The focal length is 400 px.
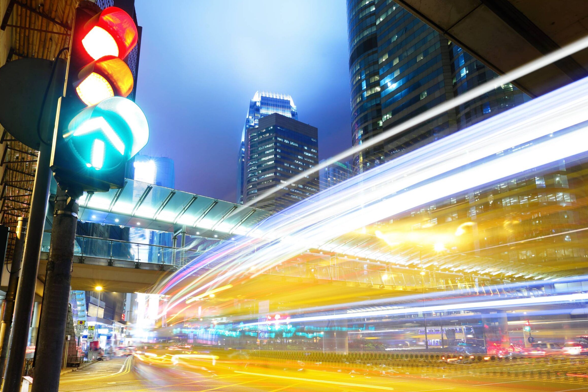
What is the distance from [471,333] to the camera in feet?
95.9

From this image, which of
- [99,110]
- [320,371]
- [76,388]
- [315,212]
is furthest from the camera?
[315,212]

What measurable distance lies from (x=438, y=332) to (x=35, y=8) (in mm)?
35898

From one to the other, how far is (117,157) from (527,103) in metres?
14.4

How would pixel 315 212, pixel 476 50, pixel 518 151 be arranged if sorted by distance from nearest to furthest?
pixel 476 50, pixel 518 151, pixel 315 212

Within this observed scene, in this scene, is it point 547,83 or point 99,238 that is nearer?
point 547,83

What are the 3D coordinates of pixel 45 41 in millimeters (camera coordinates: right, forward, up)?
(-4087, 6714, 2538)

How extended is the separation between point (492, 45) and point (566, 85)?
146 centimetres

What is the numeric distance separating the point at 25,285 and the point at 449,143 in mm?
19861

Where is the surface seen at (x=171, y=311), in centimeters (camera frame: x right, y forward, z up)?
(-1395, 4532, -1316)

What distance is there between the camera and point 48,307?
6.98 ft

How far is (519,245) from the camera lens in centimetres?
5539

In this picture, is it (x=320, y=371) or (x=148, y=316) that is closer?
(x=320, y=371)

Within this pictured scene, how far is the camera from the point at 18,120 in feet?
9.74

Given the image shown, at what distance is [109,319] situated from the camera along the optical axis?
2985 inches

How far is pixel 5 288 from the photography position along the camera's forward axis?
22.0m

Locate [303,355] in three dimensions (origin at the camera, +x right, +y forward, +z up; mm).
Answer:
(827, 33101, -13431)

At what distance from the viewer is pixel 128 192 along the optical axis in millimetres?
23492

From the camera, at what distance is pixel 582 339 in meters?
25.5

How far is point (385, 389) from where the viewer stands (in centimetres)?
1412

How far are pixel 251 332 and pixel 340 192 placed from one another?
750 inches

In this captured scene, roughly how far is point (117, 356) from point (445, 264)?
4049cm
